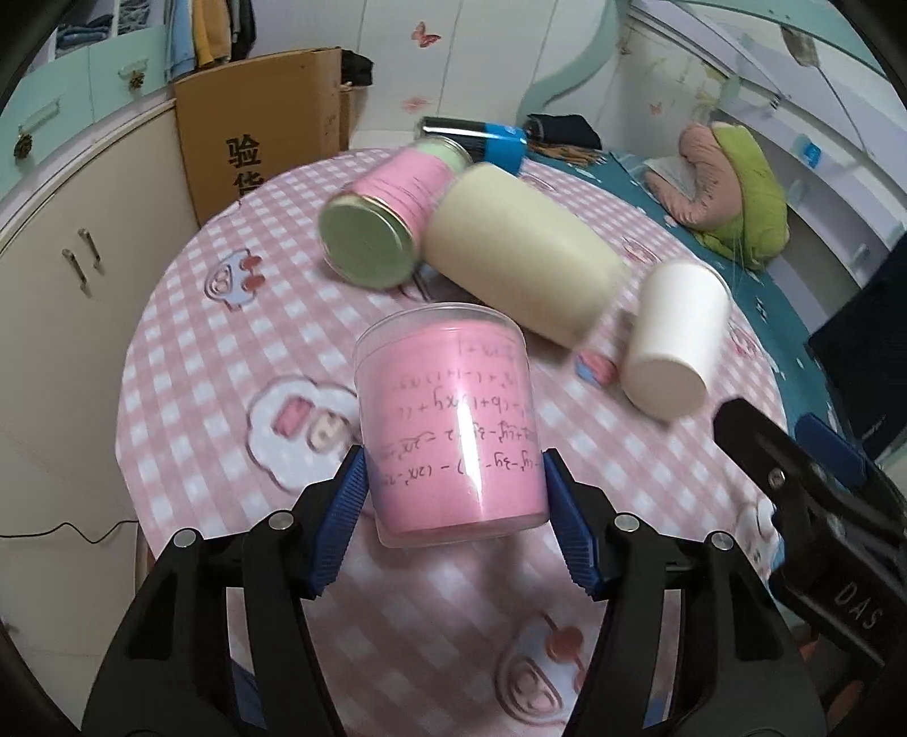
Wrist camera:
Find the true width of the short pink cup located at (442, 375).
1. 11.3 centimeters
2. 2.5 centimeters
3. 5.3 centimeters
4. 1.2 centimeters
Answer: 3.
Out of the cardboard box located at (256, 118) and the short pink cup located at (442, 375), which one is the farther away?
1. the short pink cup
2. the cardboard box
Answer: 2.
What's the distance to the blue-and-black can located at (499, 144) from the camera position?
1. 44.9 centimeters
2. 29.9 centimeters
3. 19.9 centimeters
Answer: 2.
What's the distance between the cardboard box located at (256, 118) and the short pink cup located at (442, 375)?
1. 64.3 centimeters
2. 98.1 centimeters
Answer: 2.
